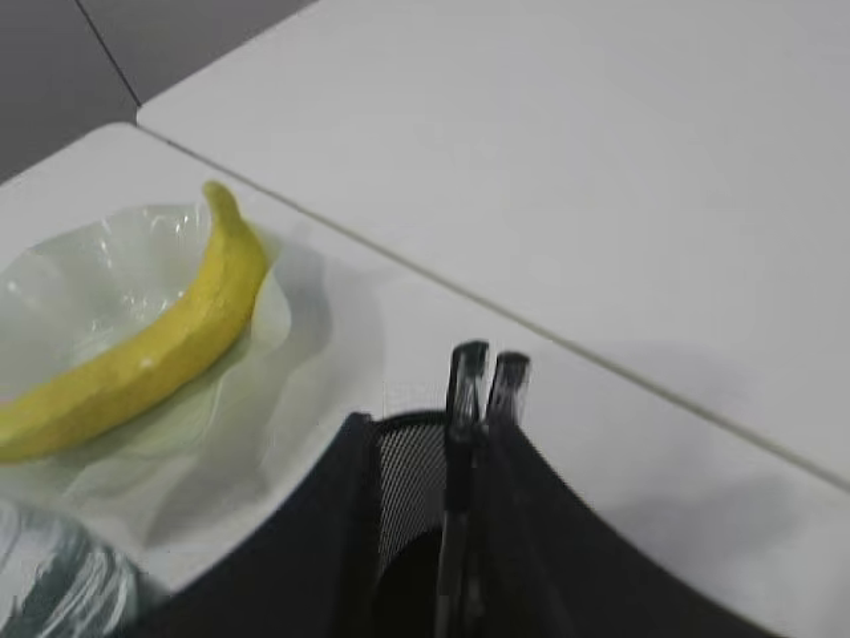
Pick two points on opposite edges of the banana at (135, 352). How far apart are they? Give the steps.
True span ≈ 16.4 cm
Edge pixels: (42, 455), (250, 229)
Span in pixels = √((250 - 42)² + (455 - 229)²) = 307 px
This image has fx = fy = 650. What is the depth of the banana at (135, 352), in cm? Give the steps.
Depth = focal length × true span / span in pixels = 650 × 16.4 / 307 = 34.7 cm
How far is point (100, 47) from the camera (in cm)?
118.9
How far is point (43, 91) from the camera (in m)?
1.130
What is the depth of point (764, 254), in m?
0.387
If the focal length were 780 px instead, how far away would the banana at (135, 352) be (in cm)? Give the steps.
Depth = focal length × true span / span in pixels = 780 × 16.4 / 307 = 41.7 cm
